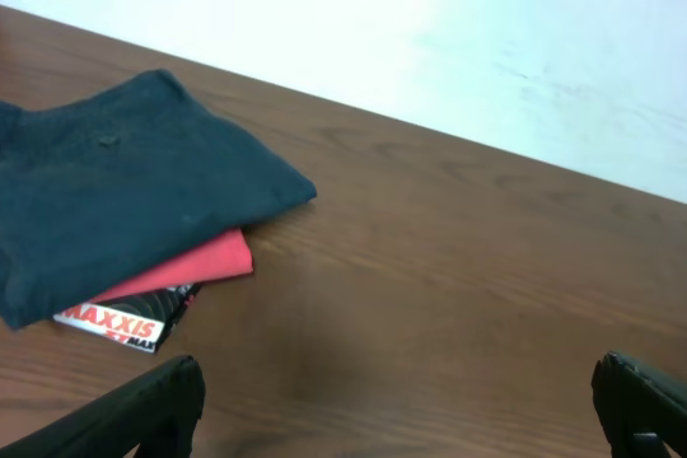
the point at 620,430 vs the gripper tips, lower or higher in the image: Lower
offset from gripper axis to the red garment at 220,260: Left 6.5 in; down 4.7 in
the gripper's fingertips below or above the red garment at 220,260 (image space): Below
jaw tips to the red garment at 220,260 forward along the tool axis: 10.2 in
